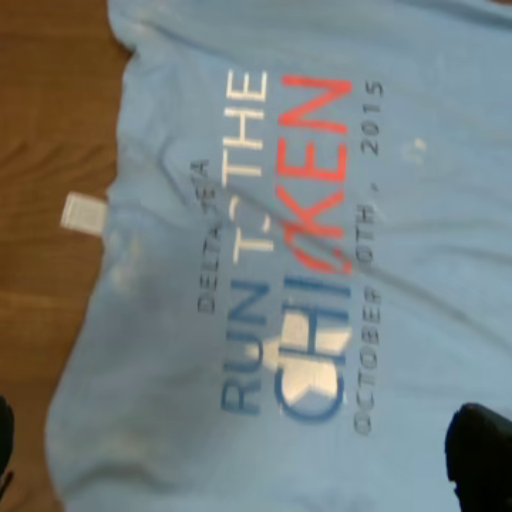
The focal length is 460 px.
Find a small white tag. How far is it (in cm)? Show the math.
Location: (84, 214)
Edge pixels: (65, 209), (105, 219)
Span in the image = sqrt((105 - 65)^2 + (219 - 209)^2) = 41 px
True span: about 3.4 cm
Depth = focal length * true span / span in the image = 460 * 3.4 / 41 = 38.1 cm
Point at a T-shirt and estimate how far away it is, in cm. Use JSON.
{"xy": [394, 236], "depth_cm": 38.1}
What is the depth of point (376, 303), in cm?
38.0
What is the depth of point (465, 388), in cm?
38.1
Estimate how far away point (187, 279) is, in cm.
37.7
